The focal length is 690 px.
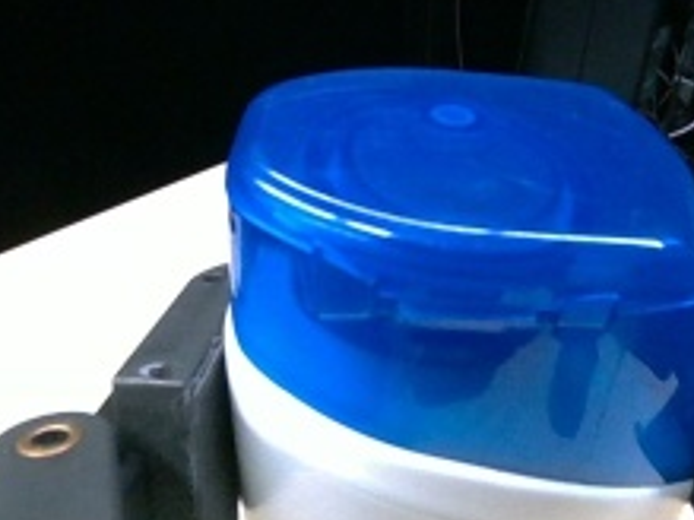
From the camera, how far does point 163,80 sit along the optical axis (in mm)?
1045

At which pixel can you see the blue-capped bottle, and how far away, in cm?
[473, 353], 6.2 cm

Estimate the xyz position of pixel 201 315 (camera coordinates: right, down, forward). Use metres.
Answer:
(-0.018, 0.007, 0.085)

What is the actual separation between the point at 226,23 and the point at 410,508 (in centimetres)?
111.2

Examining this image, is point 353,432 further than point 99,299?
No

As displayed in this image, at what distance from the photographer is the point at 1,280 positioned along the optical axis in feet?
1.628

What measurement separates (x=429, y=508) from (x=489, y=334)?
0.020 meters

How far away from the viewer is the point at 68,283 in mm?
492

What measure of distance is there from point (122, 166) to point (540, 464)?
106.0 centimetres

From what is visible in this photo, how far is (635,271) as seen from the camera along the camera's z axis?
61 millimetres

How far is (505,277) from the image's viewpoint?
0.197 feet

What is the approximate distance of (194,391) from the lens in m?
0.072

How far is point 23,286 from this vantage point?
1.613ft

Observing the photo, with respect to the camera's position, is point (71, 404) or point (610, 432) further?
point (71, 404)

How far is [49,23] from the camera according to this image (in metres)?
0.889

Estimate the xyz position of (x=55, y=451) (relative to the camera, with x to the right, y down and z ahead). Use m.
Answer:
(-0.027, 0.018, 0.065)

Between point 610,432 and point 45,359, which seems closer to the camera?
point 610,432
